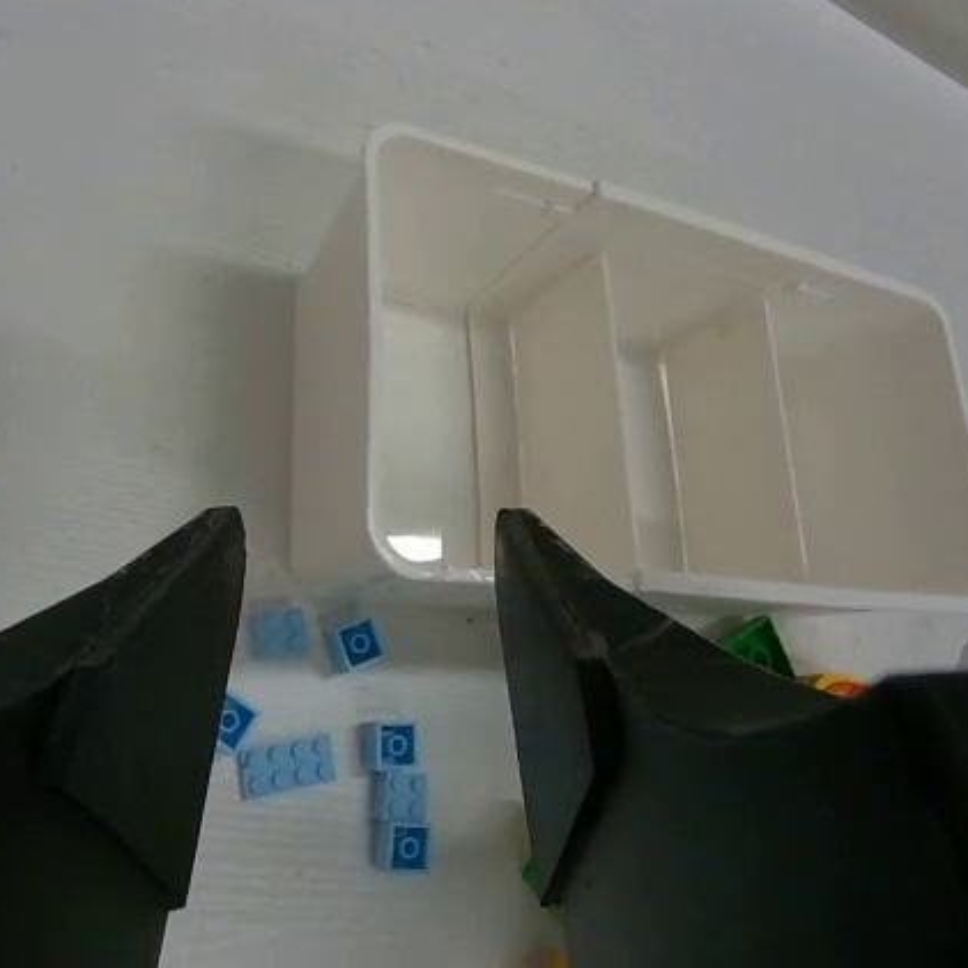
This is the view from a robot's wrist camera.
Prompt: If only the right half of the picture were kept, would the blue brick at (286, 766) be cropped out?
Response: yes

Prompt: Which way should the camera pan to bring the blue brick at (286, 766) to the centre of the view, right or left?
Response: left

